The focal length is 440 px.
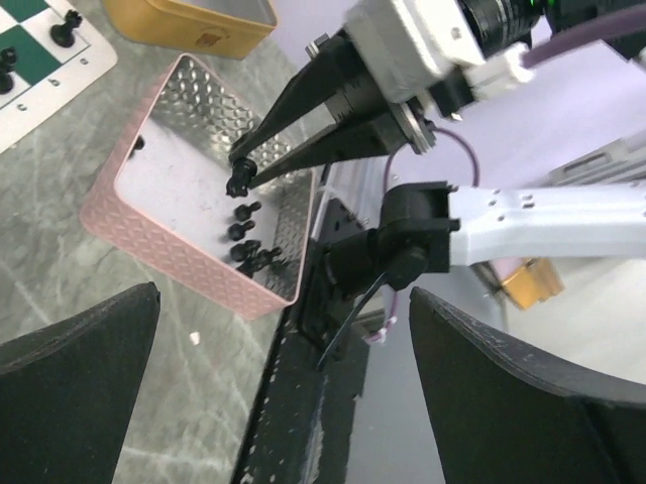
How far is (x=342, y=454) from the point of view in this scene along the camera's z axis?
0.409 metres

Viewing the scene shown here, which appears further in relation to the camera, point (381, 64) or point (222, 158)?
point (222, 158)

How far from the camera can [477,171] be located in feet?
2.282

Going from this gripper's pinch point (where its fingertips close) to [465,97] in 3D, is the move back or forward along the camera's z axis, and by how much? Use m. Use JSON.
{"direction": "forward", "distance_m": 0.042}

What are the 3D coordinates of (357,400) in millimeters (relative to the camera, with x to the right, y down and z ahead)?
(36, 166, 455)

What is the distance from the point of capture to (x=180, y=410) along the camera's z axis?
0.302 metres

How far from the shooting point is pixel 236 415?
338mm

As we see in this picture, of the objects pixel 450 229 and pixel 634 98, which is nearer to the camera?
pixel 450 229

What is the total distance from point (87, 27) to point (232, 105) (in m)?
0.134

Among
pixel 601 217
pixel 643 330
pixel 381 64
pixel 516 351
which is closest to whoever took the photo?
pixel 516 351

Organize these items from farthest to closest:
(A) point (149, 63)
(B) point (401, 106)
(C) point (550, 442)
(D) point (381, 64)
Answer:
(A) point (149, 63) → (B) point (401, 106) → (D) point (381, 64) → (C) point (550, 442)

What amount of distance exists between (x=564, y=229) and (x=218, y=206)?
0.986ft

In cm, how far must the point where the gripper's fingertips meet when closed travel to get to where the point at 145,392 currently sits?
19.4

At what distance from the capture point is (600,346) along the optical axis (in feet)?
2.505

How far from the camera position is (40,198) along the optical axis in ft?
0.904

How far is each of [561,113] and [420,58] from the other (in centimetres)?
54.1

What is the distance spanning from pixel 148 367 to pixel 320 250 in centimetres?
23.6

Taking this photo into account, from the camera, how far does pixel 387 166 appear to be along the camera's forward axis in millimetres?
710

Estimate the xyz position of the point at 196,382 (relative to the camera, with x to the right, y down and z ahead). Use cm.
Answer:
(-9.5, 10.5, 32.0)

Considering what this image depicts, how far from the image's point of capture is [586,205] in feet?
1.232

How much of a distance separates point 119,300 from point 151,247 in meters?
0.195

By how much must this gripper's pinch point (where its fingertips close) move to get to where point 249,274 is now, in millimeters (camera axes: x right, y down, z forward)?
(-52, 11, 240)

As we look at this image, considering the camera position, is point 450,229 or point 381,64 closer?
point 381,64

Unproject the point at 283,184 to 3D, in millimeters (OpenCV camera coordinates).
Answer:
(-44, -63, 477)

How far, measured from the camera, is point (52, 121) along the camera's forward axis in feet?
0.985

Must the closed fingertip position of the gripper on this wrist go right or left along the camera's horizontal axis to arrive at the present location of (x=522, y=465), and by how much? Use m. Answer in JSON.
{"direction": "right", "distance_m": 0.048}

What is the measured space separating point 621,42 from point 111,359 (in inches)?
11.92
